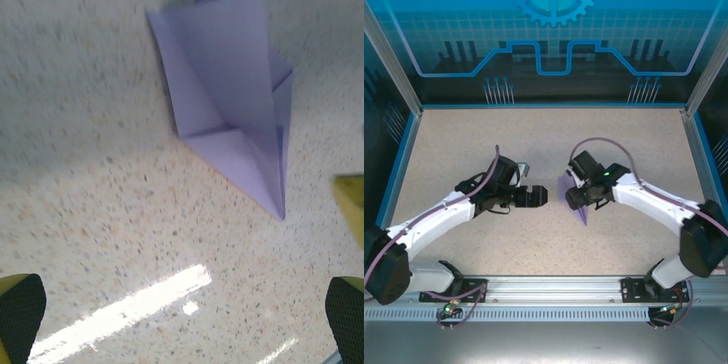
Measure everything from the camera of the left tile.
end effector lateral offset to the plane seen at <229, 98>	right: 3.5 cm
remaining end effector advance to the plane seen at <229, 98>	17.9 cm
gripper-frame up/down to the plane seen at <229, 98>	up: 2.3 cm
